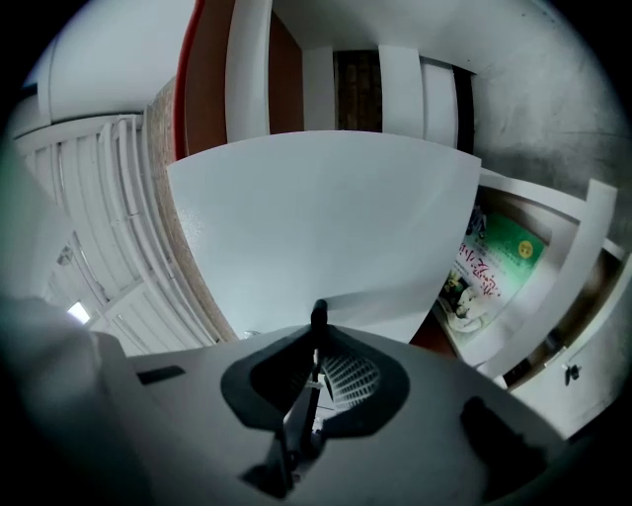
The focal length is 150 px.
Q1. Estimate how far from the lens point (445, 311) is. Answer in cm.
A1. 22.6cm

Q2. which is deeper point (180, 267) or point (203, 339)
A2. point (203, 339)

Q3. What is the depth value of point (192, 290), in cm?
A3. 160.0cm

